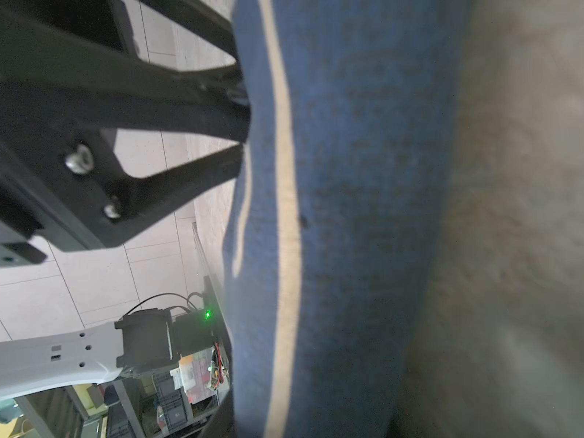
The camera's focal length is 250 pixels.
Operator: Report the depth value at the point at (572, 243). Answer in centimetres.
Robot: Approx. 3.6 cm
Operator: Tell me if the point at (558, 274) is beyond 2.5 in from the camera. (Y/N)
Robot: N
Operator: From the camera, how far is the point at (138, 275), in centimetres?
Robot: Approx. 68.7 cm
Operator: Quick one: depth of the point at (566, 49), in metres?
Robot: Approx. 0.035 m
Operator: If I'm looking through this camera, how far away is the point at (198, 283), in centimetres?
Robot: Approx. 76.6 cm
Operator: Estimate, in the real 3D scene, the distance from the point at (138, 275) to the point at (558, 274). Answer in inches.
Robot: Approx. 31.8 in
